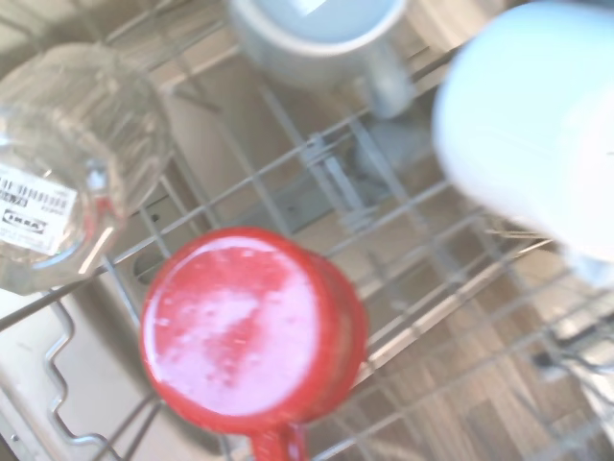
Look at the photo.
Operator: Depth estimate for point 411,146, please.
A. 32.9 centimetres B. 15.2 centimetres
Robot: A
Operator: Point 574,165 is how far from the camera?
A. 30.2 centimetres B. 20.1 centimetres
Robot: B
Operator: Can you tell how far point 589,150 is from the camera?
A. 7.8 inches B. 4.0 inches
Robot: A
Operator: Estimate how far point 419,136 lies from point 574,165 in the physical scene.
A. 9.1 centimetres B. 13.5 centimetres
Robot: B
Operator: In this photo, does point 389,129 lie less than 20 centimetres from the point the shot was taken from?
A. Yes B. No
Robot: B
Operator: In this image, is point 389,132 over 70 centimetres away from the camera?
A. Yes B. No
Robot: B
